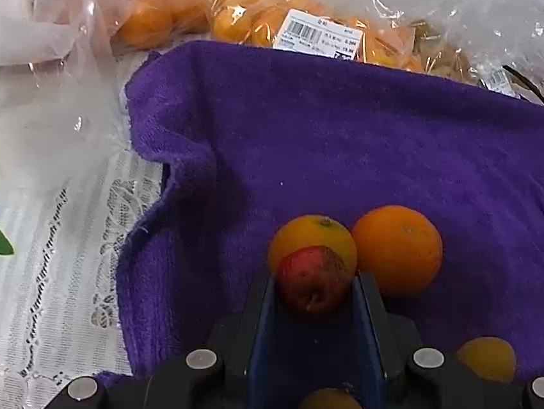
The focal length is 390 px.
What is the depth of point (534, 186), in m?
0.253
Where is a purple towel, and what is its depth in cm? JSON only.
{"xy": [263, 136], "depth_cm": 20.9}
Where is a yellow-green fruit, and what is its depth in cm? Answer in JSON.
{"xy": [491, 356], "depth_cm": 13.4}
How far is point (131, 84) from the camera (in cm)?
18.7
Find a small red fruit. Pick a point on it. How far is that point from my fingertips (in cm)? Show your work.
Where the fingertips would meet: pixel (311, 286), depth ≈ 13.1 cm
Small red fruit: pixel (313, 281), depth ≈ 12.6 cm
Forward = object depth - fingertip depth = 12.6 - 13.1 = -0.5 cm
Right of the fingertips ≈ 0.1 cm
Down from the fingertips ≈ -0.3 cm
Straight-line distance = √(forward² + right² + down²) = √((-0.5)² + 0.1² + (-0.3)²) = 0.6 cm
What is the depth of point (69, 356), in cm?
11.4
